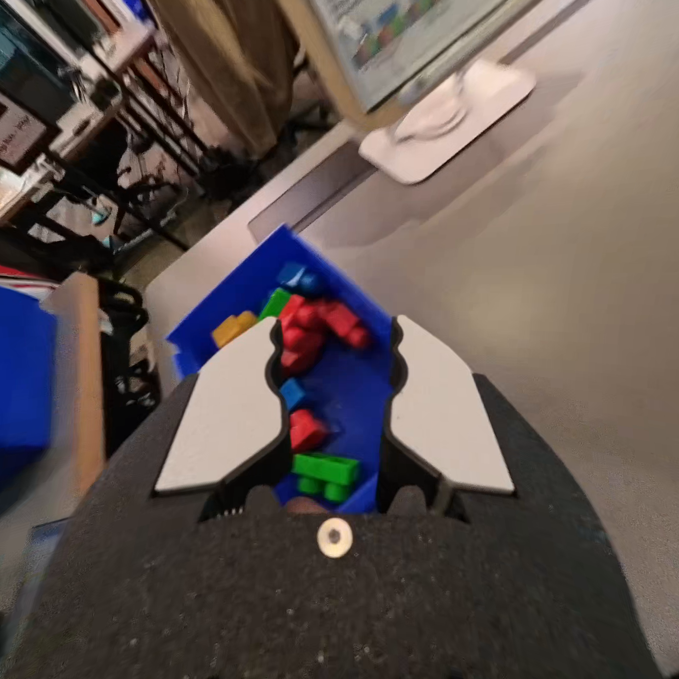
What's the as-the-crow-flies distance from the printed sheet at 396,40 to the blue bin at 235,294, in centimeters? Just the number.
32.5
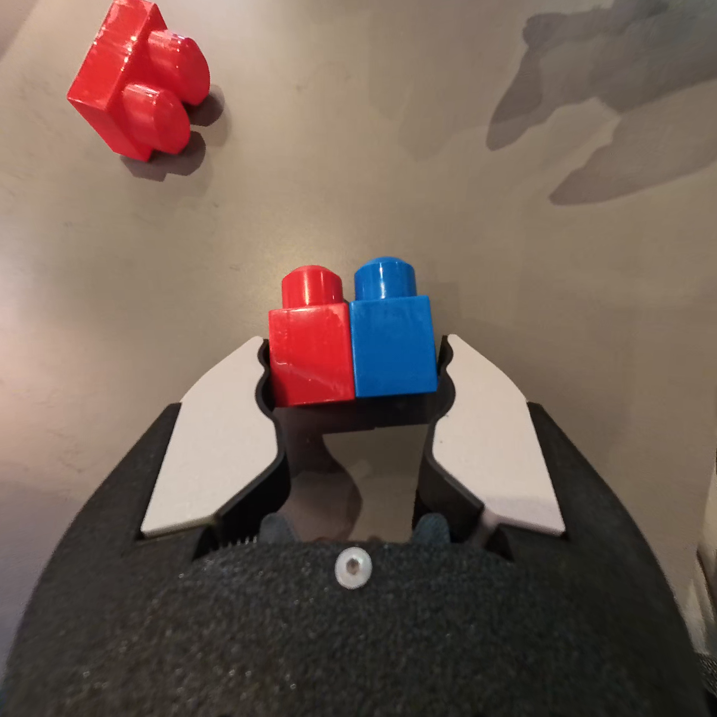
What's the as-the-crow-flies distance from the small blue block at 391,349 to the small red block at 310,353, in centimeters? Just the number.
3.1
